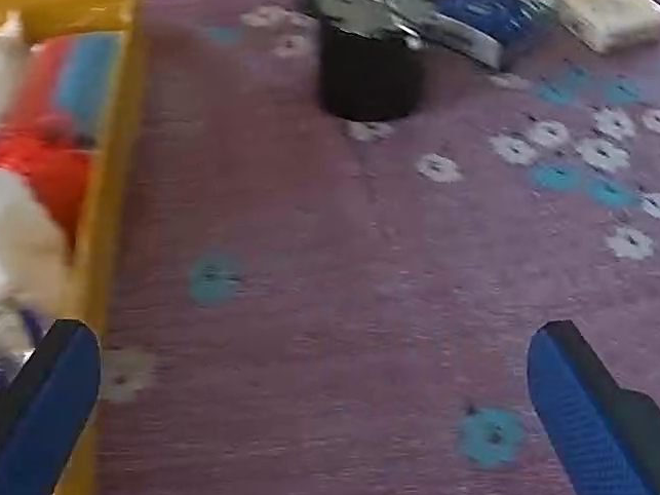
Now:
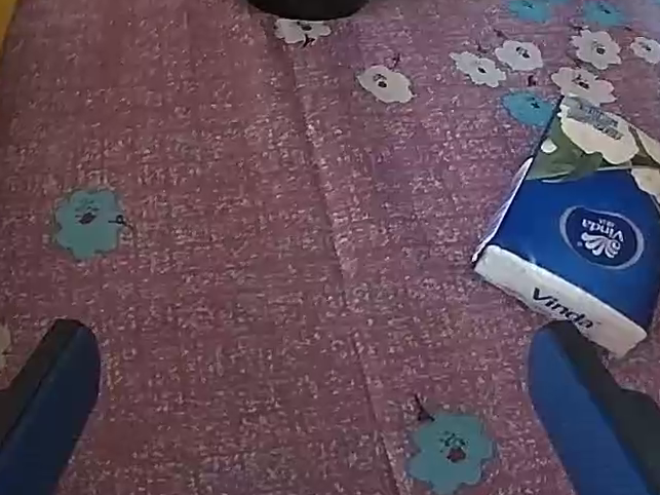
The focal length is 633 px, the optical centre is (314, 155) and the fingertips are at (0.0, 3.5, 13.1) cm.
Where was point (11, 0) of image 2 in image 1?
[137, 111]
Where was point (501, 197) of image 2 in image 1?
[533, 247]
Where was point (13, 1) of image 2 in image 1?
[139, 112]
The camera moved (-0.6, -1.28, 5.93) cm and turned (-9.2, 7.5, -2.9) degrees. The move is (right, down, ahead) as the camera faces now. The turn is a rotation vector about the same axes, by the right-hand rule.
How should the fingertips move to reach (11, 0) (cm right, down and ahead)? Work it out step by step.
In image 1: (137, 111)
Lens distortion: too large to triangulate
Depth by eye ≈ 21.1 cm
Right of the camera ≈ -11.3 cm
Down from the camera ≈ -5.8 cm
Offset = (right, down, depth) - fingertips = (-11.3, -5.8, 21.1) - (0.0, 3.5, 13.1) = (-11.3, -9.3, 8.0) cm
Between the fingers? no
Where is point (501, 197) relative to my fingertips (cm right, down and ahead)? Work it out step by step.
In image 1: (533, 247)
Lens distortion: too large to triangulate
Depth by eye ≈ 19.8 cm
Right of the camera ≈ 6.0 cm
Down from the camera ≈ 1.4 cm
Offset = (right, down, depth) - fingertips = (6.0, 1.4, 19.8) - (0.0, 3.5, 13.1) = (6.0, -2.1, 6.7) cm
Between the fingers? no
